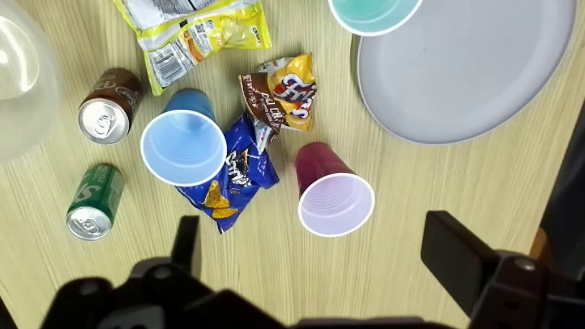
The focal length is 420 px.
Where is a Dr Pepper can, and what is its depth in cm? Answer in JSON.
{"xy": [111, 104], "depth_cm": 43.5}
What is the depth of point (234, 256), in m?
0.689
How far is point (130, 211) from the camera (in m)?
0.629
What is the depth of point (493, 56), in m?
0.529
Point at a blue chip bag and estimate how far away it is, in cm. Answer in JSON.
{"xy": [245, 182], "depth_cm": 55.8}
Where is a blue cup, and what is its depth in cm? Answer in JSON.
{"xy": [183, 148], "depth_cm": 51.8}
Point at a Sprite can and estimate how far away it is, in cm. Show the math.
Location: (97, 189)
Opposite edges: (76, 192), (116, 211)
Span in pixels = sqrt((116 - 76)^2 + (211 - 192)^2) = 44 px
Real span ≈ 5.4 cm
Distance = focal length * real span / span in pixels = 420 * 5.4 / 44 = 51.5 cm
